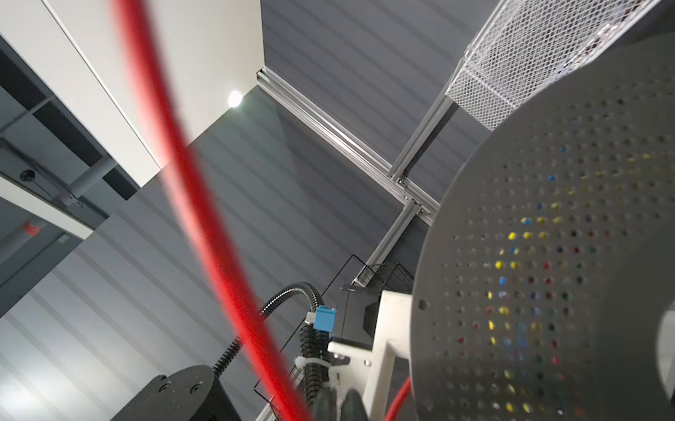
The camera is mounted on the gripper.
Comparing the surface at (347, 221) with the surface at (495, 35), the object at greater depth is the surface at (347, 221).
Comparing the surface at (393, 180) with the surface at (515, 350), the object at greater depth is the surface at (393, 180).
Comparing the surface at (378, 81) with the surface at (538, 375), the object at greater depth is the surface at (378, 81).
